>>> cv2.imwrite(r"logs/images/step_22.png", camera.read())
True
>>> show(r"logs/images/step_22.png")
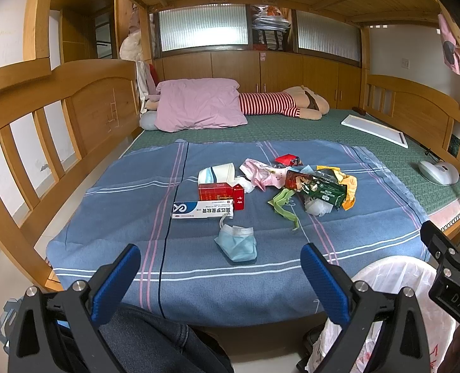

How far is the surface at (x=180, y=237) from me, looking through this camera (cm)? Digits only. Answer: 38.2
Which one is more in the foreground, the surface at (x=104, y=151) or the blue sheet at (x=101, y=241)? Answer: blue sheet at (x=101, y=241)
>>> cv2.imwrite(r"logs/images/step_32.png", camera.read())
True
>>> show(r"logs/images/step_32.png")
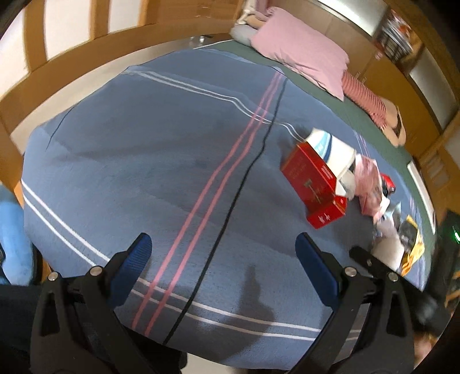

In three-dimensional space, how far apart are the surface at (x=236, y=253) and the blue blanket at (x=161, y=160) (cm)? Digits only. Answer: 13.3
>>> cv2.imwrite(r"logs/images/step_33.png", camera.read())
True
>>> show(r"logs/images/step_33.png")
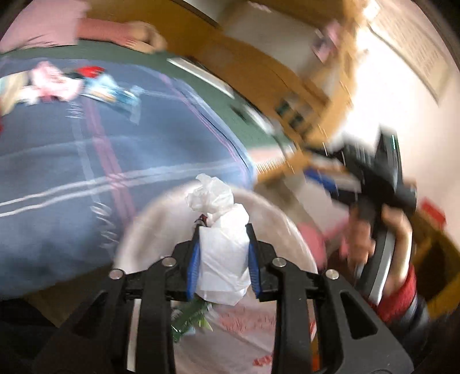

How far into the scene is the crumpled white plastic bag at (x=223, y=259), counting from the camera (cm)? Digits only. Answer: 10.5
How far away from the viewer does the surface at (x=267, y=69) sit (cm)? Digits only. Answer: 118.7
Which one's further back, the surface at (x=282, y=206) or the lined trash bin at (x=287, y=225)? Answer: surface at (x=282, y=206)
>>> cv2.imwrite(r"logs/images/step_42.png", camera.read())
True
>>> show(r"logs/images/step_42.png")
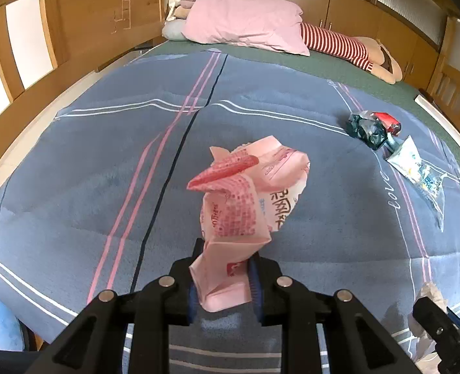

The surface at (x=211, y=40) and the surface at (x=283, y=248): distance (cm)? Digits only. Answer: 75.3
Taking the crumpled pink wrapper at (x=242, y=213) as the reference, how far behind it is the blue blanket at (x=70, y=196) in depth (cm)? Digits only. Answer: 9.4
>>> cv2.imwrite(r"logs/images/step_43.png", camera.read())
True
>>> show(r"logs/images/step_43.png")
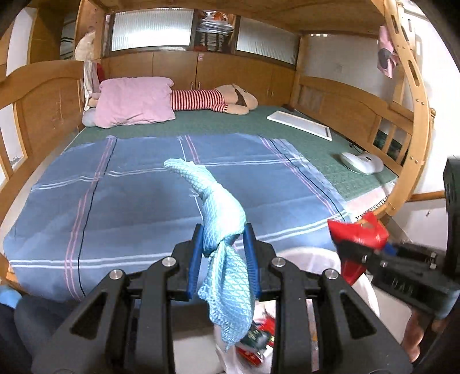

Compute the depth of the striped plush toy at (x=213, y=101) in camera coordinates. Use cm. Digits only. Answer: 117.2
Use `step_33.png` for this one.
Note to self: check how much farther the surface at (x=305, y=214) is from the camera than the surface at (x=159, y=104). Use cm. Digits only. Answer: 93.9
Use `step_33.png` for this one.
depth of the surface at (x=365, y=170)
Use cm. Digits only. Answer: 15.8
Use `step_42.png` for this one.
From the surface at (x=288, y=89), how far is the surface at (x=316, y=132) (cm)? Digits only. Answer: 14.5
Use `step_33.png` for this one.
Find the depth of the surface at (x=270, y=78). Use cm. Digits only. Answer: 119.1
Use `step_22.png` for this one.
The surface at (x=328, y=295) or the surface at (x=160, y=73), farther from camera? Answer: surface at (x=160, y=73)
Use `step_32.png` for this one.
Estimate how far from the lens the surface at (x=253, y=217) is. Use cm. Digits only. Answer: 19.4
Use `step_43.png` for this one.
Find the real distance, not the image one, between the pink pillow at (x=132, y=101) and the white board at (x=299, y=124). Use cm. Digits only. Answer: 117.3
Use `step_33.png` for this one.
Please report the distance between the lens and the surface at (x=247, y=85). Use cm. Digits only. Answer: 132.1
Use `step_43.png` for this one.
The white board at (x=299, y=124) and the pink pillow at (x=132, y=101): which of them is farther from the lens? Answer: white board
